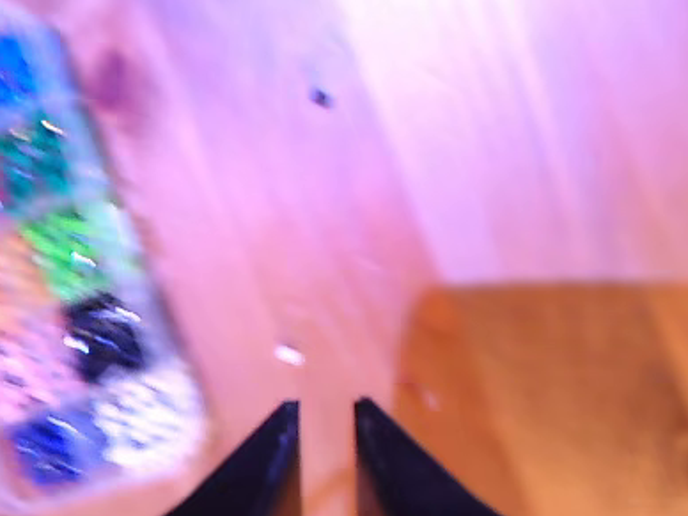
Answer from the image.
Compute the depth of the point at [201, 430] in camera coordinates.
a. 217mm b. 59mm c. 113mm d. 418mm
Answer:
a.
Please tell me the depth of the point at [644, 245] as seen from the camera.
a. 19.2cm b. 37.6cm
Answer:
a.
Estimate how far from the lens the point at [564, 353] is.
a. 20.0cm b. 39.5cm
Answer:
a.
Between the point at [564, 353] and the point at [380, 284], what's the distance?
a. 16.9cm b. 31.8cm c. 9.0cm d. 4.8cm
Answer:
d.
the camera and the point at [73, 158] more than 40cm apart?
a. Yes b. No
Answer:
b.
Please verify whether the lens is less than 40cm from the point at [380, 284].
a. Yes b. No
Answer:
a.
